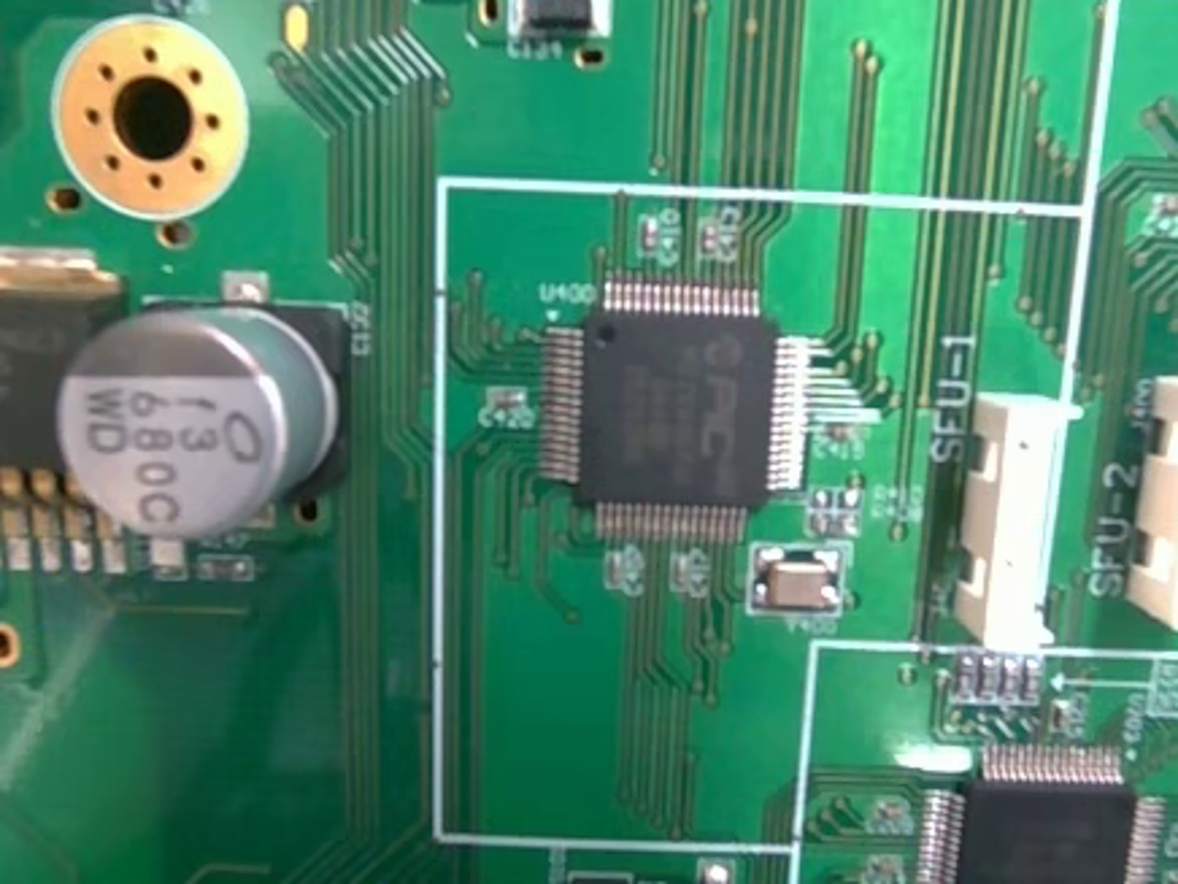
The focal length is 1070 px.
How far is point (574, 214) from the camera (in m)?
0.05
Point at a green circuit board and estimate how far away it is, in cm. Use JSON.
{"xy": [663, 606], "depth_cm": 5.7}
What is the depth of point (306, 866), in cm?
6.0
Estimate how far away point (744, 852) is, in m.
0.06
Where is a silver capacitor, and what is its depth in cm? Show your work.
Location: (160, 420)
Endpoints: (85, 491), (301, 337)
Apparent size = √((301 − 85)² + (491 − 337)²) = 265 px
True size ≈ 1.2 cm
Distance from the camera = focal length × true size ÷ apparent size = 1070 × 1.2 ÷ 265 = 4.8 cm
